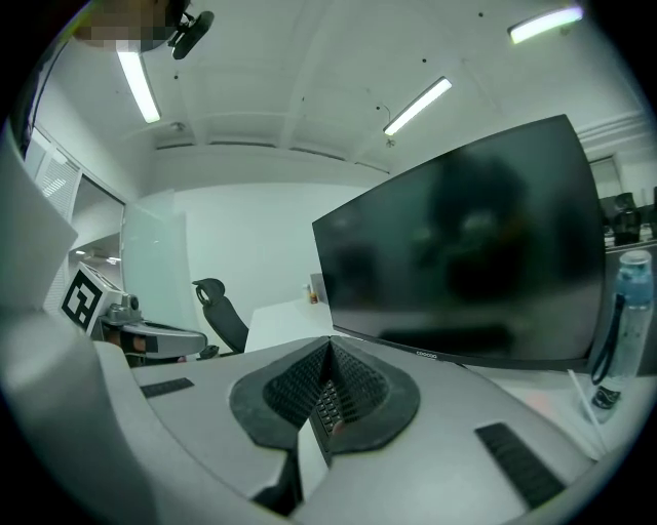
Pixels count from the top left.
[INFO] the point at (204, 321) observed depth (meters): 1.6
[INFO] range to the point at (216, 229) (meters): 1.8
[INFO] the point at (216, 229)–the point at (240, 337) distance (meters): 1.7
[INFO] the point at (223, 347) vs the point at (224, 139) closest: point at (223, 347)
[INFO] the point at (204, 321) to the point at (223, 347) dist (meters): 0.4
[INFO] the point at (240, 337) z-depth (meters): 0.8
